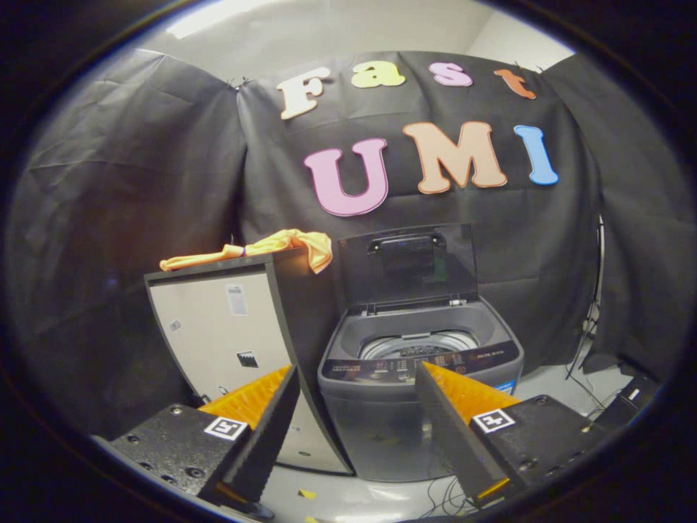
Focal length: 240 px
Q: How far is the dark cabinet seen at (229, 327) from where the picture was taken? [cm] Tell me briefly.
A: About 38.6 cm.
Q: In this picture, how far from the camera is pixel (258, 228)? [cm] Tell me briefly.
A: It's roughly 87.0 cm from the lens.
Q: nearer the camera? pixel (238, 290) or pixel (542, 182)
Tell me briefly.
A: I'd say pixel (238, 290).
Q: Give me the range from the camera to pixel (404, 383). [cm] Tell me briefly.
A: Maybe 30.7 cm.
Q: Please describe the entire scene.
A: A top-loading washing machine with its lid raised stands beside a cabinet that has an orange cloth lying on top. Black curtains hang behind them, bearing large colourful letters, and cables lie on the floor to the right. The two jaws of a gripper, with orange inner parts and black-and-white markers, extend into the lower part of the view.
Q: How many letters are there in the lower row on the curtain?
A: There are three letters in the lower row.
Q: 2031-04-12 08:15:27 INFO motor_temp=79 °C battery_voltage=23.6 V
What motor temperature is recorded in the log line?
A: 79 °C
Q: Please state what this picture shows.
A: The picture shows a wide-angle view of a two-jawed gripper in front of an open top-loading washing machine and a cabinet, with colourful letters on a black curtain behind them.
